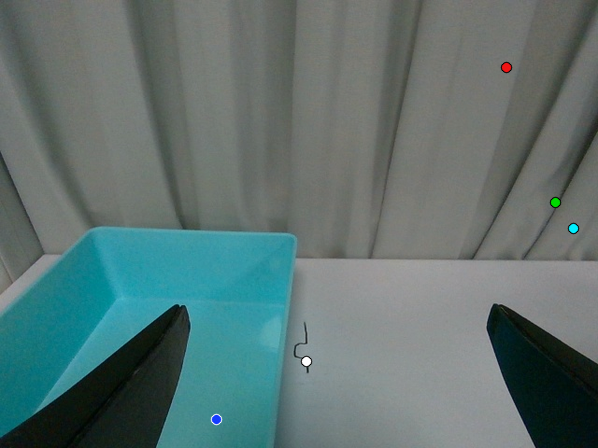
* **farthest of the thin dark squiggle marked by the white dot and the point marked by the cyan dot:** The point marked by the cyan dot
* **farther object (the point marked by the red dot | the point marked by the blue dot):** The point marked by the red dot
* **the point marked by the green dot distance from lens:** 51.5 cm
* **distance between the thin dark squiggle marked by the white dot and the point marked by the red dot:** 38.4 cm
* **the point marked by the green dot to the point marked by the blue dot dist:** 51.2 cm
